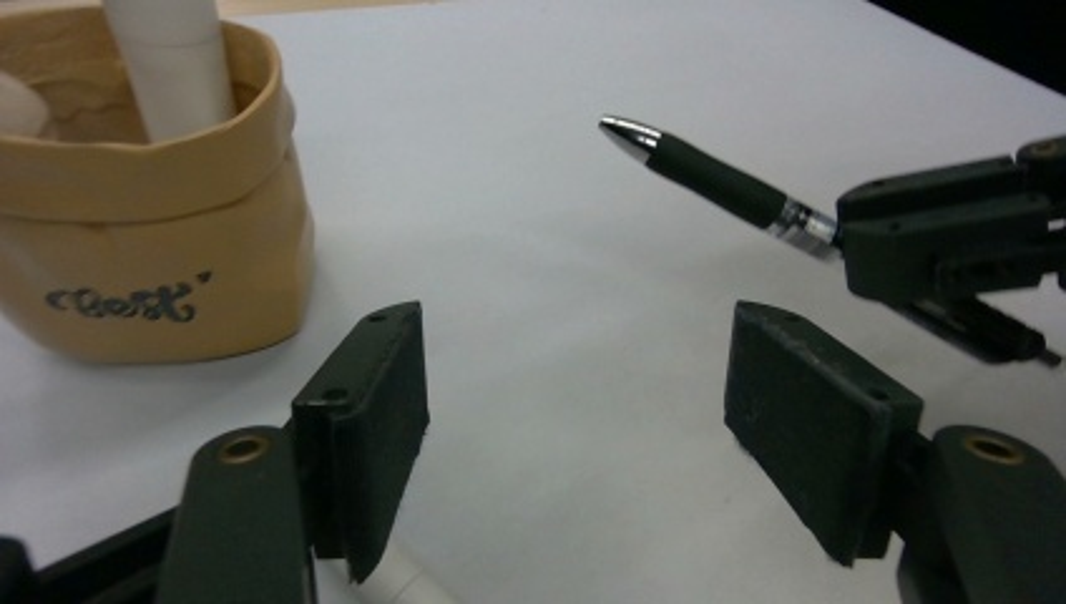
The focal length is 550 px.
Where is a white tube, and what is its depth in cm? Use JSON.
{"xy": [164, 31], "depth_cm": 12.9}
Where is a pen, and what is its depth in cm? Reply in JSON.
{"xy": [964, 320], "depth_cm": 14.9}
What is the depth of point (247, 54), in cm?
15.0
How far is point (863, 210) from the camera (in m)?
0.146
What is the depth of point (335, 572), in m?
0.117
